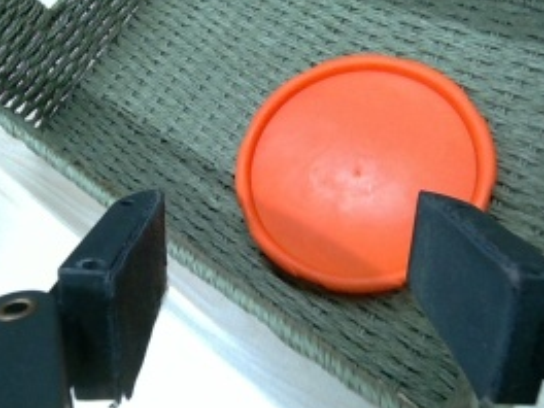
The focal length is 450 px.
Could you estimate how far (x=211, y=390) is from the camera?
0.906ft

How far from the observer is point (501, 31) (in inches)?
11.53

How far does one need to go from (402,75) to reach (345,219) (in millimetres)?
100

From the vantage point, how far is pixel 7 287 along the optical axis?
352 millimetres

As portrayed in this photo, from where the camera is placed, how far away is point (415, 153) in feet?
0.88

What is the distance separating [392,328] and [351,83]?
0.15 m

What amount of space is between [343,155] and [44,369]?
0.792 feet

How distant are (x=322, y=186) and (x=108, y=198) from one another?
130 mm

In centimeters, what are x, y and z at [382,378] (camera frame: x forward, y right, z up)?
(24.8, 5.9, -9.3)

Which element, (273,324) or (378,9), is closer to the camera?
(273,324)

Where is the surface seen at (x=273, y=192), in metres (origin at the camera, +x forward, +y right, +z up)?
(0.282, 0.000, 0.007)

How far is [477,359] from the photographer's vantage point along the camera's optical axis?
3.15 inches

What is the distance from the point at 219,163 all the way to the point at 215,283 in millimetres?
168

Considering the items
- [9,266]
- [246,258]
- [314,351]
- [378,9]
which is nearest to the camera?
[314,351]

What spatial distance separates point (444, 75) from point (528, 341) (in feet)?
0.84

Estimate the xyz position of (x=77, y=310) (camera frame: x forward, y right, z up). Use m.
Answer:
(0.068, -0.030, -0.016)

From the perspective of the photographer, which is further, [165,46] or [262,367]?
[165,46]

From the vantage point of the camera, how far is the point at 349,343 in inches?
10.25

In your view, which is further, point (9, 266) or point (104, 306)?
point (9, 266)

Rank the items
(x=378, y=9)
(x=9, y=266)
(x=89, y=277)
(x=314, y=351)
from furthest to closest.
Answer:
(x=9, y=266)
(x=378, y=9)
(x=314, y=351)
(x=89, y=277)

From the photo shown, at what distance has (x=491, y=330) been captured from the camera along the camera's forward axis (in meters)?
0.08

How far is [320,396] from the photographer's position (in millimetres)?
256

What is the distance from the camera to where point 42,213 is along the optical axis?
14.44 inches
